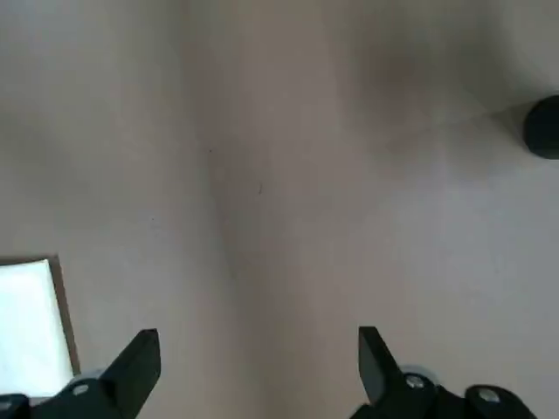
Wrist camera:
estimated depth of pixel (220, 24) (millimeters): 508
depth reading for pixel (460, 63) (millimeters): 498
3D dist pixel (31, 245) to pixel (360, 140) (millimeters): 580
camera depth of pixel (535, 202) (millimeters): 521
sensor-to-pixel (29, 257) distance (millimeters): 579
pixel (31, 245) z-depth (millimeters): 576
Euclidean pixel (460, 63)–pixel (407, 351) (millimeters): 465
d(pixel (29, 257), pixel (220, 24)) (millimeters): 504
